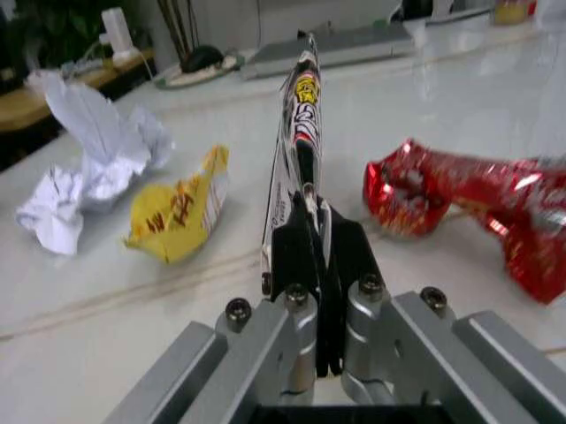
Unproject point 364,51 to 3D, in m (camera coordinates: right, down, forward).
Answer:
(0.136, -0.199, 0.472)

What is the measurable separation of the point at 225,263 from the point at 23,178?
1.233 ft

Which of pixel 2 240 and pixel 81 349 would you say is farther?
pixel 2 240

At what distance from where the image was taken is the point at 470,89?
1.094ft

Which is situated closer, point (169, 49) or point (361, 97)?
point (361, 97)

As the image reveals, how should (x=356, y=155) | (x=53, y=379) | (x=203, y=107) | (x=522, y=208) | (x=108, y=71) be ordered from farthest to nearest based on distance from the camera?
(x=108, y=71) > (x=203, y=107) > (x=356, y=155) > (x=53, y=379) > (x=522, y=208)

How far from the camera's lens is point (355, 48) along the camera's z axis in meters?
0.48

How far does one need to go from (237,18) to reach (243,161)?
7.491 ft

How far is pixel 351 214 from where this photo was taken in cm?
21.4

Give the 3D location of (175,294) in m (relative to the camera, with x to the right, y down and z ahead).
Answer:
(-0.071, 0.041, 0.189)

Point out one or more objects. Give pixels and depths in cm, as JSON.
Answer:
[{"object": "yellow wrapper", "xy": [181, 207], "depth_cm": 19.9}, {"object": "red wrapper", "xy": [460, 200], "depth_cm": 15.6}]

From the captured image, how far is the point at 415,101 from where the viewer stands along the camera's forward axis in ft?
1.11

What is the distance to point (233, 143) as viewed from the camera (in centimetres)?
34.5

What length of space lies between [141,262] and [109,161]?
156mm

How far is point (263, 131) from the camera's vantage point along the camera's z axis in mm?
355

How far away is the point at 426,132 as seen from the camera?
0.28m

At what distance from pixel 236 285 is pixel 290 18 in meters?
2.33

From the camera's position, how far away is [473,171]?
0.15 meters
